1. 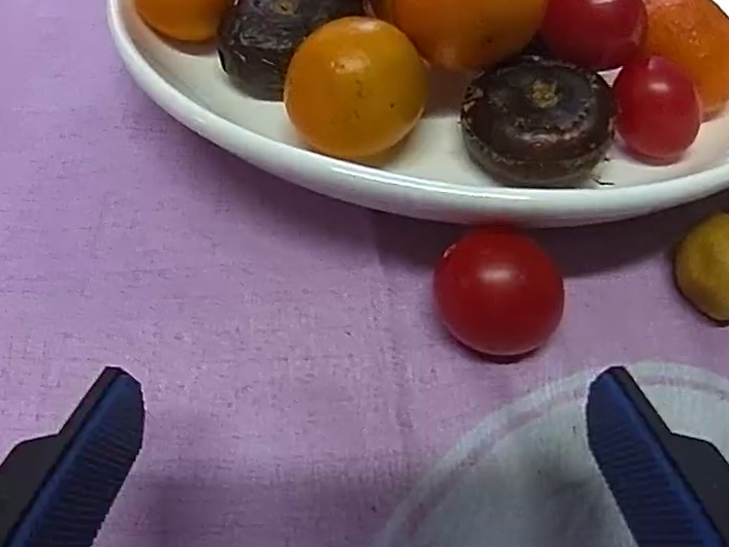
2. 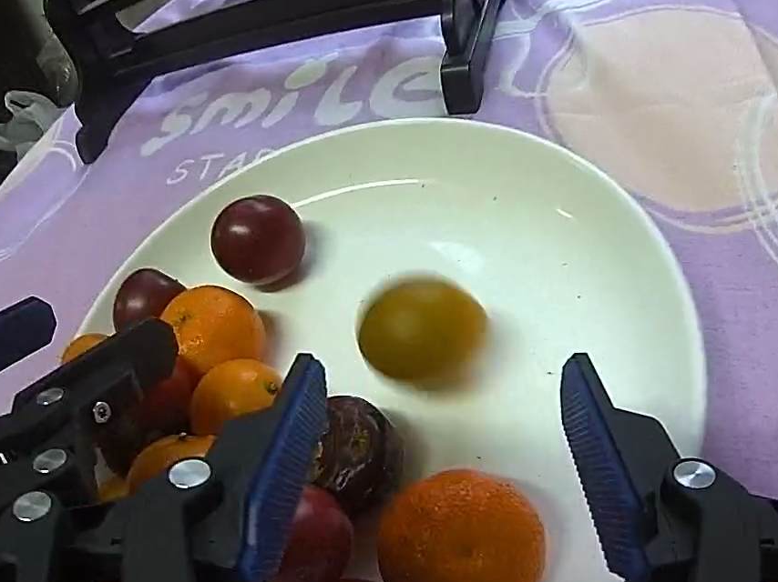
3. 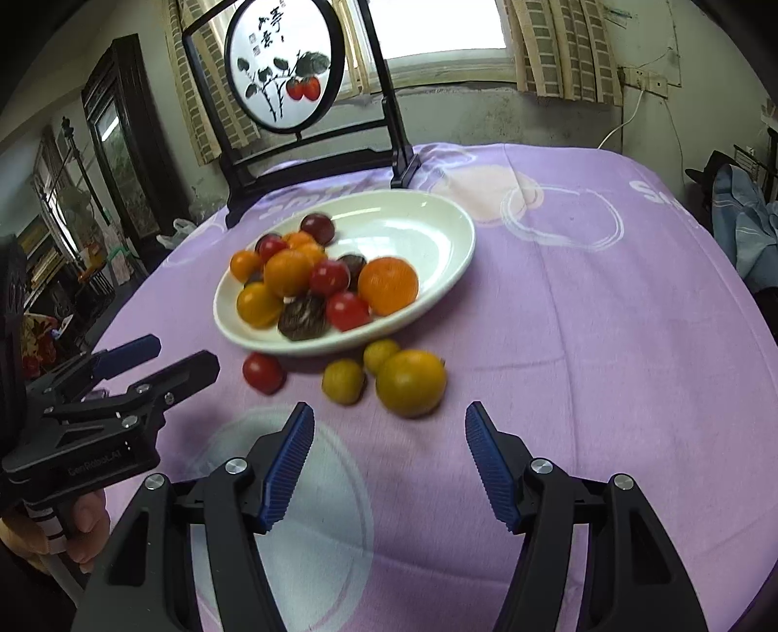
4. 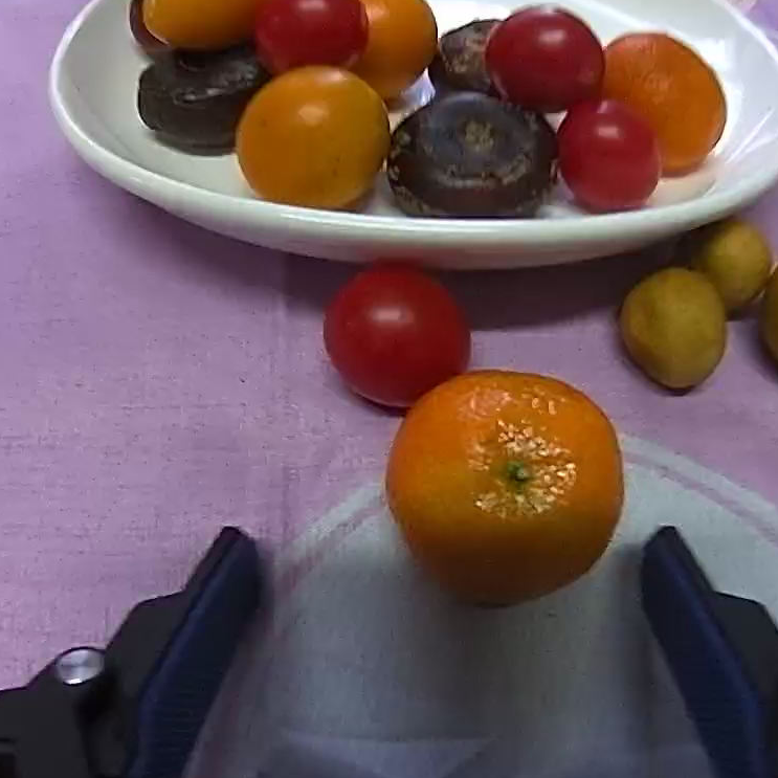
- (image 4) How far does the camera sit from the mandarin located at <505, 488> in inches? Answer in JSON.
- {"value_in": 4.1}
